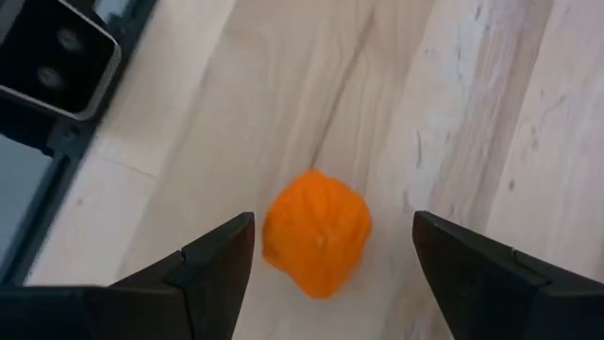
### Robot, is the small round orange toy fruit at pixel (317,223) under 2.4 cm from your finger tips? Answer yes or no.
yes

